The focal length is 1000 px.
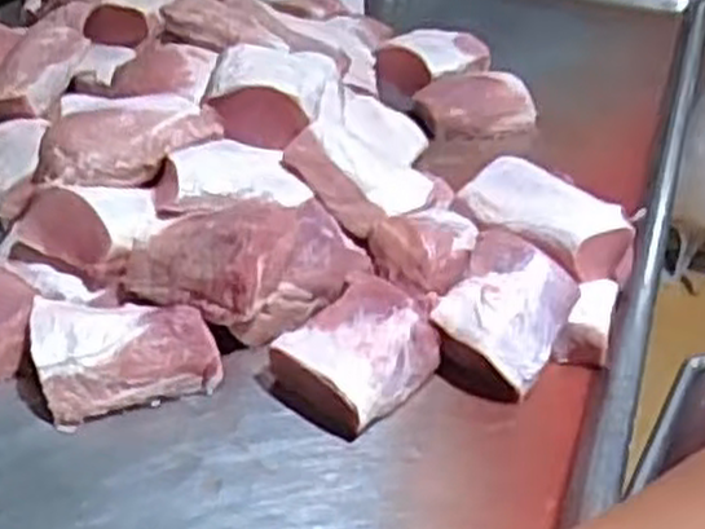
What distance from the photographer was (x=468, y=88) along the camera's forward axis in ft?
5.032

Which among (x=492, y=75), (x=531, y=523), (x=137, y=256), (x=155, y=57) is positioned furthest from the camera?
(x=492, y=75)

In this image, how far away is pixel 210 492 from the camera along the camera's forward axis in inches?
32.74

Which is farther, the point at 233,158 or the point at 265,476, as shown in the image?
the point at 233,158

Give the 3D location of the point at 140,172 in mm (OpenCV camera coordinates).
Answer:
(-225, -97, 1053)

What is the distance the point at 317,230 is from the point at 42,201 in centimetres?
28.6

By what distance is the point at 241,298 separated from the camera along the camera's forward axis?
3.147ft

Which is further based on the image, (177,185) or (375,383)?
(177,185)

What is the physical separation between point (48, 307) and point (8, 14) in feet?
3.374

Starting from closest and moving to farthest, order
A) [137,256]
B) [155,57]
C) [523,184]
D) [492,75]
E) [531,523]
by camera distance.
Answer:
[531,523], [137,256], [523,184], [155,57], [492,75]

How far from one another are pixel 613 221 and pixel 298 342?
0.450 m

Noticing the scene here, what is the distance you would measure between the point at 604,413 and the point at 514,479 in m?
0.116

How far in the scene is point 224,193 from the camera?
3.390 feet

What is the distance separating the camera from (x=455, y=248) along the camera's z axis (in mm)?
1079

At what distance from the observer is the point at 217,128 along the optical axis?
1.104 metres

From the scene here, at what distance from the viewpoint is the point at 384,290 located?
1.004 metres

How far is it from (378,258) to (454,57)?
2.211 feet

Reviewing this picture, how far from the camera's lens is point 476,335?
0.958m

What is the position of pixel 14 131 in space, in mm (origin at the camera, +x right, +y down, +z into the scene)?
(-435, -172, 1274)

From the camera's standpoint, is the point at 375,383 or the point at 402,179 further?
the point at 402,179

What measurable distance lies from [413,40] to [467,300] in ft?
2.539

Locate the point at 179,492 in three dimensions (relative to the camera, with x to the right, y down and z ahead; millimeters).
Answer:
(-144, 190, 828)

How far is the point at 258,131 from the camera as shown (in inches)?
43.88
